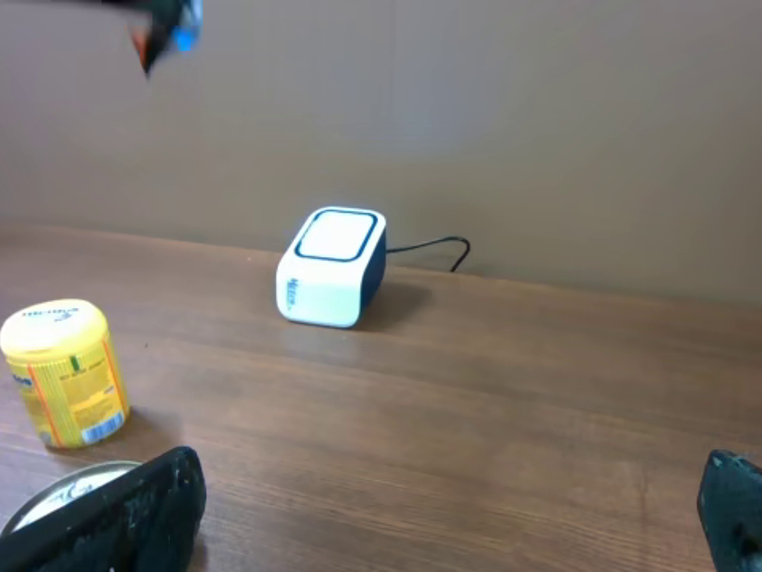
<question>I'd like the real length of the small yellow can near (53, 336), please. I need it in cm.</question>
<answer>around 10 cm</answer>
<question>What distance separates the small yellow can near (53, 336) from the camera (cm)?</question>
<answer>around 33 cm</answer>
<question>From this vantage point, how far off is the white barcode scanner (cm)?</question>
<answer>around 51 cm</answer>
